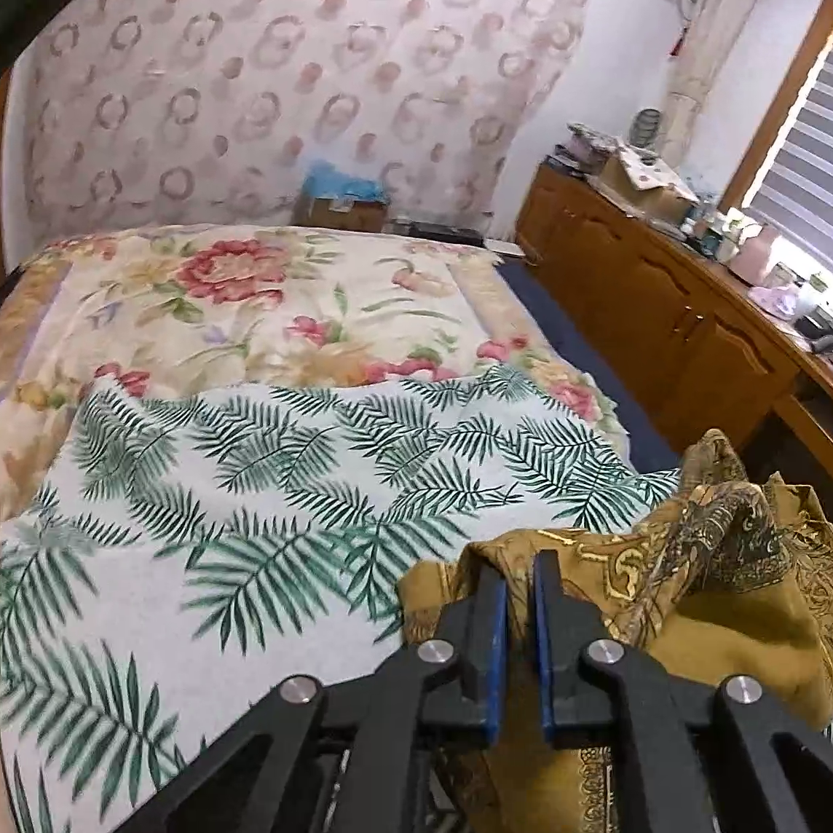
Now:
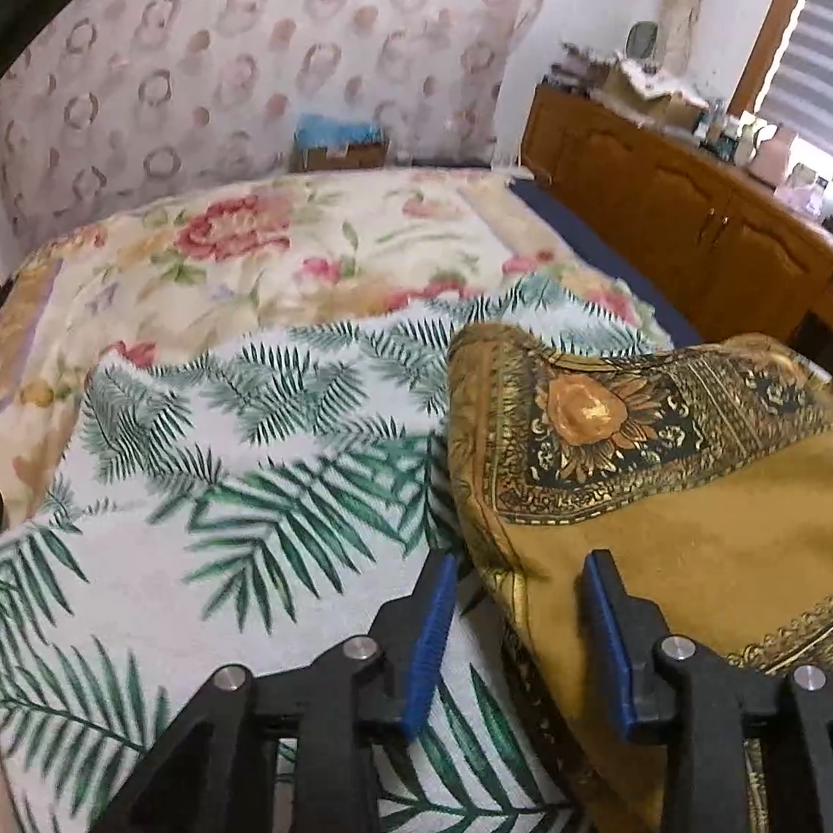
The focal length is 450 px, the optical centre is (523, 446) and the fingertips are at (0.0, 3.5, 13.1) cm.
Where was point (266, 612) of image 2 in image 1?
[243, 641]
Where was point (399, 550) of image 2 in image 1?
[346, 607]
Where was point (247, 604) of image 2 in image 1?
[229, 633]
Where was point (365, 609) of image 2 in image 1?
[318, 649]
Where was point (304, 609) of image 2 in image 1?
[272, 643]
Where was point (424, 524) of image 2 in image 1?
[367, 590]
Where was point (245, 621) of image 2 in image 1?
[226, 645]
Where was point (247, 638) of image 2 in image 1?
[227, 658]
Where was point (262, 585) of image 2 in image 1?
[241, 620]
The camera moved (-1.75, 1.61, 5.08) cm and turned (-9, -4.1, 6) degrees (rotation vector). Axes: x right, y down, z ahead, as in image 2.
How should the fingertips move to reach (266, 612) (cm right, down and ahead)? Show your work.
Same point in image 1: (243, 641)
Lens distortion: too large to triangulate
Depth ~ 11.8 cm
Right of the camera ~ -8.1 cm
Down from the camera ~ 5.3 cm
Offset = (right, down, depth) - fingertips = (-8.1, 5.3, 11.8) - (0.0, 3.5, 13.1) = (-8.1, 1.8, -1.3) cm
If I closed now, would that point be between the fingertips? no
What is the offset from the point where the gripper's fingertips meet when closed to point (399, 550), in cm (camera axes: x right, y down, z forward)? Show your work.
Same point in image 1: (346, 607)
Lens distortion: too large to triangulate
Depth ~ 14.5 cm
Right of the camera ~ -4.2 cm
Down from the camera ~ 3.5 cm
Offset = (right, down, depth) - fingertips = (-4.2, 3.5, 14.5) - (0.0, 3.5, 13.1) = (-4.2, 0.0, 1.4) cm
If I closed now, would that point be between the fingertips? maybe
